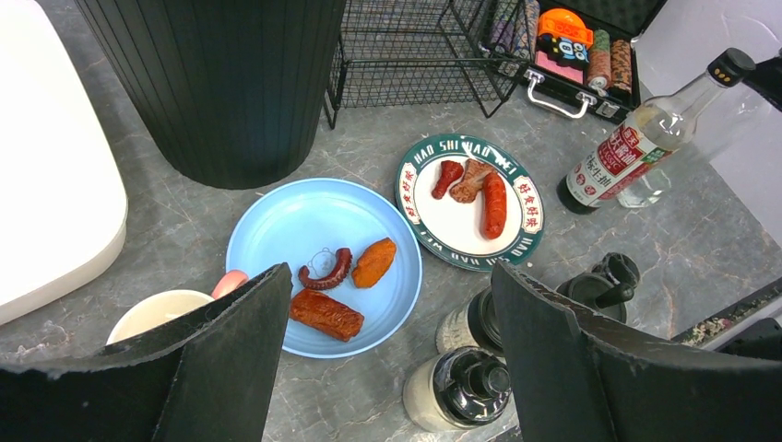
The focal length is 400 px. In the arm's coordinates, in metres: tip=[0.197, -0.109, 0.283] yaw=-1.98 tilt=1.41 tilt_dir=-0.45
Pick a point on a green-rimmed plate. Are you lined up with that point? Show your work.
Green-rimmed plate: at (444, 220)
Spot straight below the gripper: (328, 382)
Error right in the image ≈ 0.126 m
Error up in the image ≈ 0.193 m
Image right, in the arm's axes = (cos(yaw), sin(yaw)) = (cos(-1.98), sin(-1.98)) = (-0.398, -0.917)
Image up, in the arm's axes = (-sin(yaw), cos(yaw)) = (0.917, -0.398)
Move = error right × image right + error up × image up = 0.126 × (-0.398, -0.917) + 0.193 × (0.917, -0.398) = (0.127, -0.192) m
Target = tip + move = (0.197, -0.109) + (0.127, -0.192) = (0.324, -0.301) m
Distance to move = √(0.127² + (-0.192)²) = 0.230 m
Lined up (within 0.02 m)? 0.230 ≥ 0.02, so no
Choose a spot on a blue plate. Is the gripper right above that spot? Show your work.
Blue plate: at (318, 215)
Spot straight below the gripper: (328, 382)
Error right in the image ≈ -0.026 m
Error up in the image ≈ 0.176 m
Image right, in the arm's axes = (cos(yaw), sin(yaw)) = (cos(-1.98), sin(-1.98)) = (-0.398, -0.917)
Image up, in the arm's axes = (-sin(yaw), cos(yaw)) = (0.917, -0.398)
Move = error right × image right + error up × image up = -0.026 × (-0.398, -0.917) + 0.176 × (0.917, -0.398) = (0.172, -0.046) m
Target = tip + move = (0.197, -0.109) + (0.172, -0.046) = (0.369, -0.155) m
Distance to move = √(0.172² + (-0.046)²) = 0.178 m
Lined up (within 0.02 m)? 0.178 ≥ 0.02, so no
